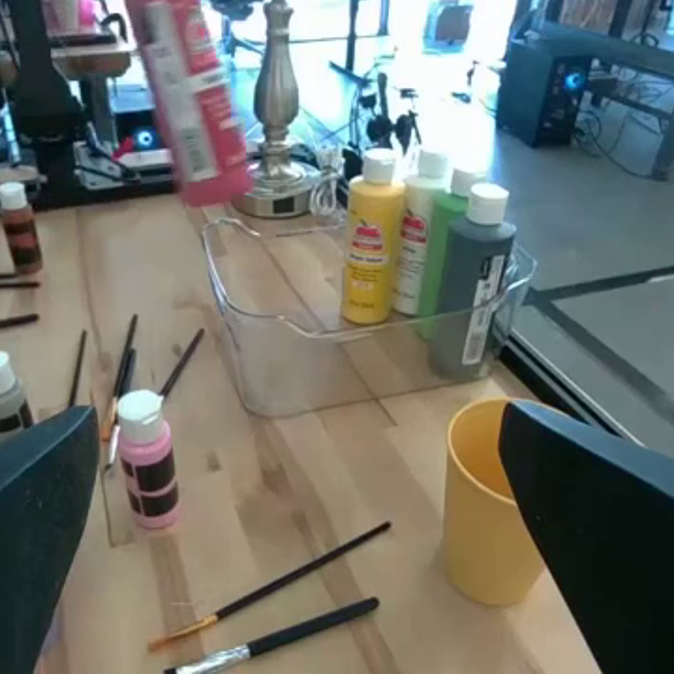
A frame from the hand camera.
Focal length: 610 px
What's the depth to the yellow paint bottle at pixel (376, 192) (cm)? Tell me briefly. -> Maybe 51.9 cm.
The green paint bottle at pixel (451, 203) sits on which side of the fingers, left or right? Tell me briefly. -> My answer: right.
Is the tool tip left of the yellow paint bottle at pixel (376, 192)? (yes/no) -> Yes
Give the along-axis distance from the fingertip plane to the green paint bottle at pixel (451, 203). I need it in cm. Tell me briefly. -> Roughly 40.6 cm ahead of the tips.
